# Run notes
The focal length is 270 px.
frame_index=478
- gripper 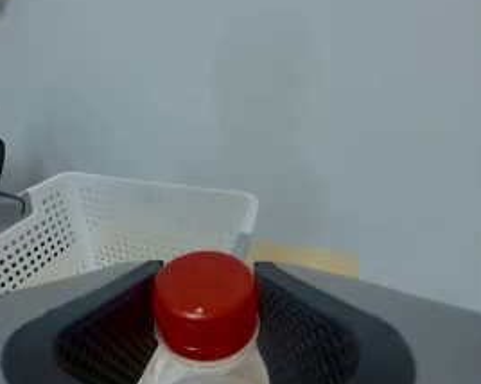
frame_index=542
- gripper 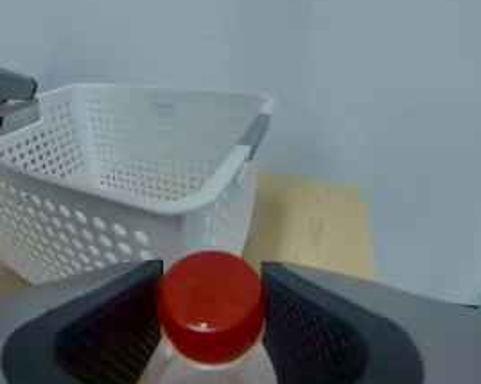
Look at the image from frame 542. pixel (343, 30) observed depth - 647mm.
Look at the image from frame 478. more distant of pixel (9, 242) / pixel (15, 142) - Pixel (15, 142).
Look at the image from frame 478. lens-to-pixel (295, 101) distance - 758mm.
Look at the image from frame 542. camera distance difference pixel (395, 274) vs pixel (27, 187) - 828mm.
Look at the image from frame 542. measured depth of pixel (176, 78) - 895mm.
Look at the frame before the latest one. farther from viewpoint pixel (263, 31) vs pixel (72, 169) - Pixel (72, 169).
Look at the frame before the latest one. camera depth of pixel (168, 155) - 990mm.
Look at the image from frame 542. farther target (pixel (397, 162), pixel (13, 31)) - Pixel (13, 31).
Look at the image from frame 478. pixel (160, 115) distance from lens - 929mm.
